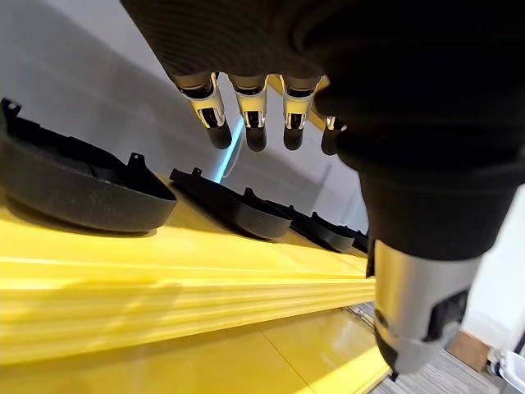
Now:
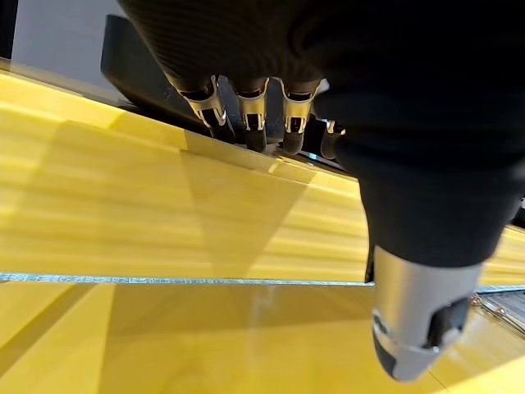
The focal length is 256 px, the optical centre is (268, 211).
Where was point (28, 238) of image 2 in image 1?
out of view
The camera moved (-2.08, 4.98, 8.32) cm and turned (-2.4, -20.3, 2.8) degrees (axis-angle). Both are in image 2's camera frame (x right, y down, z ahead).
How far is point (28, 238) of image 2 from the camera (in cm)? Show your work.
Match in image 1: out of view, so can't triangulate
Depth by eye ≈ 7.2 cm
